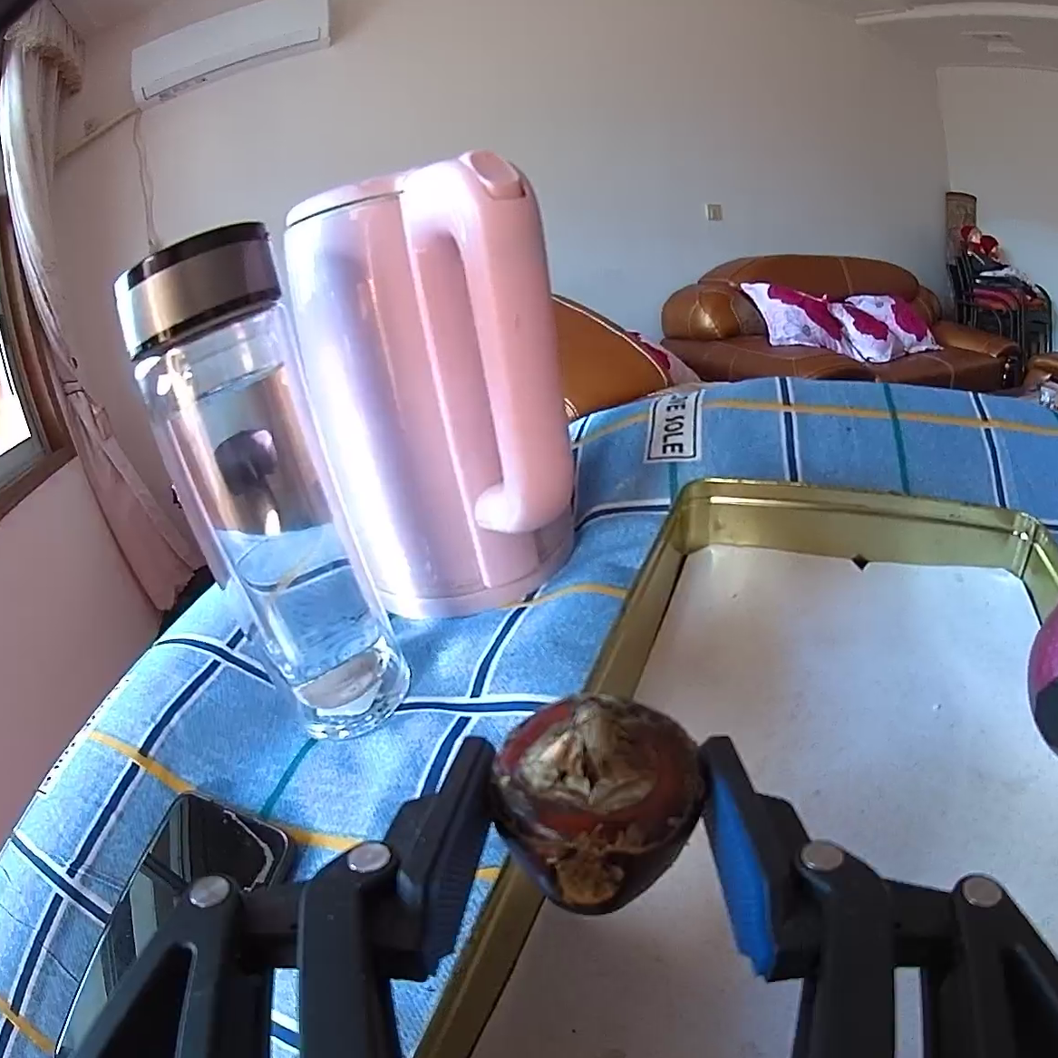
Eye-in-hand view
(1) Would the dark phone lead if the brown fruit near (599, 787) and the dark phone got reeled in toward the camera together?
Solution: no
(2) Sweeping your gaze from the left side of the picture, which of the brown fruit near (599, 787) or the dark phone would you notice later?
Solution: the brown fruit
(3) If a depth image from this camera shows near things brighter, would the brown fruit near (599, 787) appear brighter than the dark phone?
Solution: yes
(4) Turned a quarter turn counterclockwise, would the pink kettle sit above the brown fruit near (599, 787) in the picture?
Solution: no
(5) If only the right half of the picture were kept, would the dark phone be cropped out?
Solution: yes
